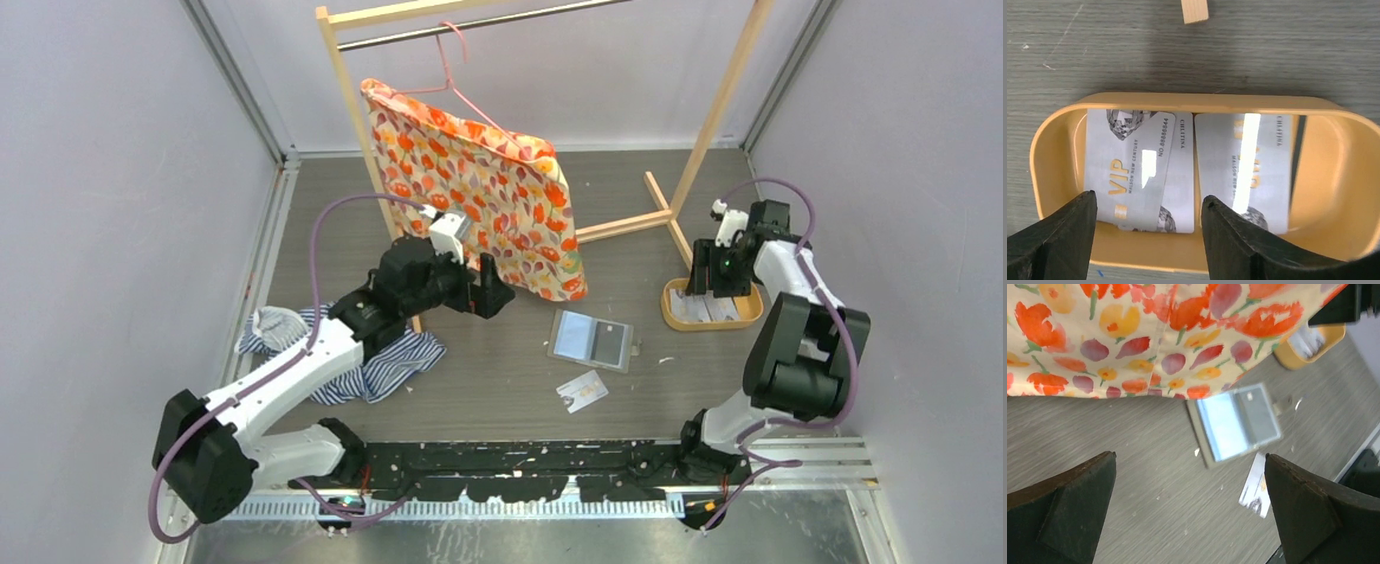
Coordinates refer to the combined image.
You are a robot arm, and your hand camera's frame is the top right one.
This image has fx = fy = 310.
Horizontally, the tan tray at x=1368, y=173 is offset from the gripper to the right.
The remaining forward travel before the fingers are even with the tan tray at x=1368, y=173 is 18 millimetres.
